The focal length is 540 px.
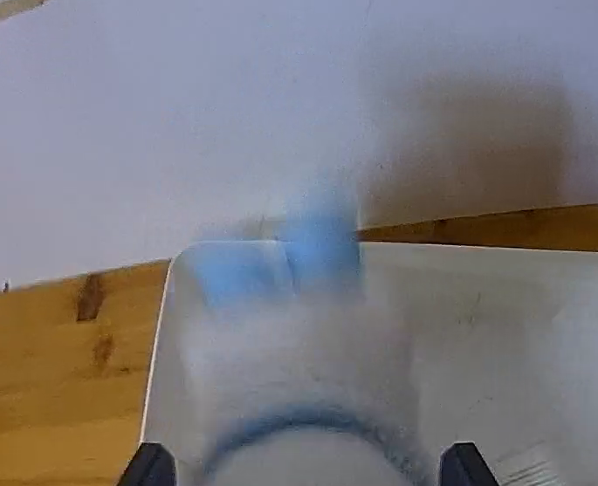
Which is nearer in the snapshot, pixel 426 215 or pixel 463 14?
pixel 463 14

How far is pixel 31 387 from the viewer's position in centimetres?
33.2

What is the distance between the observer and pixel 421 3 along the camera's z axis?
9.27 inches

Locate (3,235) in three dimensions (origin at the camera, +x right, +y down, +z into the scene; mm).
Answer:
(-199, -10, 324)

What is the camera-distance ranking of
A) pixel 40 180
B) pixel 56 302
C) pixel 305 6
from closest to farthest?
pixel 305 6, pixel 40 180, pixel 56 302

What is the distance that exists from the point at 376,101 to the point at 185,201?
132 mm

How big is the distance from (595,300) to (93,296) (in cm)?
34.3

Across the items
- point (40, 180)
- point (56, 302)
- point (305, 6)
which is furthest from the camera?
point (56, 302)

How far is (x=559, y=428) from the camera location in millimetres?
288

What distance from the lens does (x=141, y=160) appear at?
297 mm

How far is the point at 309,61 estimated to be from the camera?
25.9cm

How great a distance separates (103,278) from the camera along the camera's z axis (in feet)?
1.221

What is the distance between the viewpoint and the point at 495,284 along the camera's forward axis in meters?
0.312

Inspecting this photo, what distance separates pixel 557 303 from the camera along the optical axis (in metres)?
0.313

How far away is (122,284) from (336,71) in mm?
211

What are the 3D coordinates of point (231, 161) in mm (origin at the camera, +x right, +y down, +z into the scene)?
(-39, -48, 309)

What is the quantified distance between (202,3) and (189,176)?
117 mm

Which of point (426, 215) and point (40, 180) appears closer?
point (40, 180)

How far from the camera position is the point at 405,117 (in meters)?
0.298

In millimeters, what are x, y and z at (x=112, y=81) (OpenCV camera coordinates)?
(-92, -82, 248)

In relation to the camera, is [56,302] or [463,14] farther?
[56,302]

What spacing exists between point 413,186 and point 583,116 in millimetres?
125

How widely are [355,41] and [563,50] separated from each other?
120 millimetres
